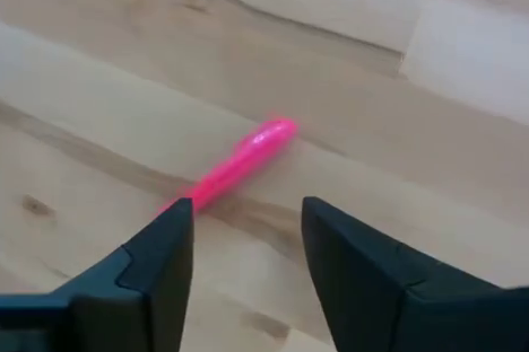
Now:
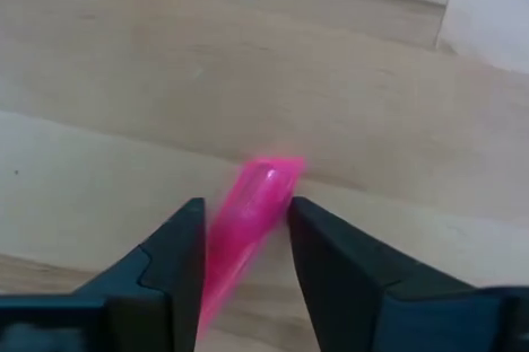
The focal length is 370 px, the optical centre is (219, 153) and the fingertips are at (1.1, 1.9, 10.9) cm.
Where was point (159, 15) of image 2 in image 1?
[239, 42]
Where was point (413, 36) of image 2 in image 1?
[382, 68]
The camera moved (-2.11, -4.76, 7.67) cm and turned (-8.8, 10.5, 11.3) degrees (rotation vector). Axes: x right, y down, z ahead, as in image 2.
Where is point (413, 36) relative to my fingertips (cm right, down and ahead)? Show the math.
In image 1: (382, 68)
Lens distortion: small
With the camera's turn undone = (382, 68) rotated by (8.8, -10.5, -11.3) degrees = (288, -12)
Disparity in x = 288 - 413 = -125 px
Pixels from centre = 288 - 219 = 69 px
Depth = (focal length * move right - pixels from centre * move ahead) / disparity = (370 * (-2.11) - 69 * 7.67) / (-125) = (-780.7 - 529.23) / (-125) = -1309.93 / (-125) = 10.5 cm
Right of the camera = (x - centre x) * depth / focal length = (413 - 219) * 10.5 / 370 = 5.5 cm
Down from the camera = (y - centre y) * depth / focal length = (36 - 153) * 10.5 / 370 = -3.3 cm
Offset = (right, down, depth) - fingertips = (5.5, -3.3, 10.5) - (1.1, 1.9, 10.9) = (4.4, -5.2, -0.4) cm
Between the fingers? no
